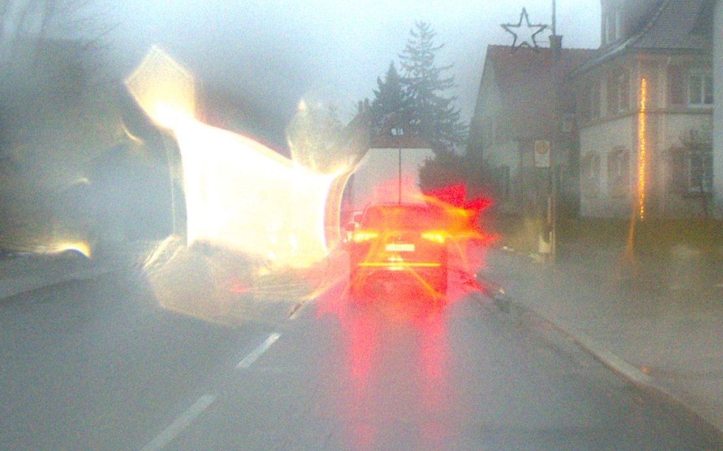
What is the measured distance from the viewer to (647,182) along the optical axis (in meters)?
35.4

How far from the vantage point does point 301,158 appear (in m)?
23.9

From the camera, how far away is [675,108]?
116 ft

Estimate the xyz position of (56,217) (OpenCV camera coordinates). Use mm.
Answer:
(-10102, -261, 36257)

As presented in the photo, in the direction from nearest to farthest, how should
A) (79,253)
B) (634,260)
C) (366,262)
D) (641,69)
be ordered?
(366,262) < (634,260) < (79,253) < (641,69)

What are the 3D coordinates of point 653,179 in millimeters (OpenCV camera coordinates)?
(10051, -1526, 35433)

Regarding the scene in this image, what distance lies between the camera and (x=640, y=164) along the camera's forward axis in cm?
3544

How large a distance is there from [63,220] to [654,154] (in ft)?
65.7

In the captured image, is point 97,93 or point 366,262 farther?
point 97,93

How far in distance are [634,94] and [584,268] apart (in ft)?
45.3

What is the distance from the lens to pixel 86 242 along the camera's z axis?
3384 cm

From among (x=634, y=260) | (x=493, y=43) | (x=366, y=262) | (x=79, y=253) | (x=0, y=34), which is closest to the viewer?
(x=366, y=262)

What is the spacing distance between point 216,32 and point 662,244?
10750 millimetres

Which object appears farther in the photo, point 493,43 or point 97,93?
point 493,43

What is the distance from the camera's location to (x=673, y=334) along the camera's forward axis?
39.9ft

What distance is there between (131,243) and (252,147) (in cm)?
1853

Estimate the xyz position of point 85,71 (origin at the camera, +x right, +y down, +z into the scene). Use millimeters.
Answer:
(-9691, -5209, 38310)

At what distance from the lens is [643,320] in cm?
1394

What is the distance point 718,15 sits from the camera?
2849 cm

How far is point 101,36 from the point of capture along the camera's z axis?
39.9m

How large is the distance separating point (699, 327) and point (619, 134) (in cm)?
2616

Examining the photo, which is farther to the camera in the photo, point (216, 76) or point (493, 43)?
point (493, 43)

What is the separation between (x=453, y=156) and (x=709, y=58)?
1943 centimetres
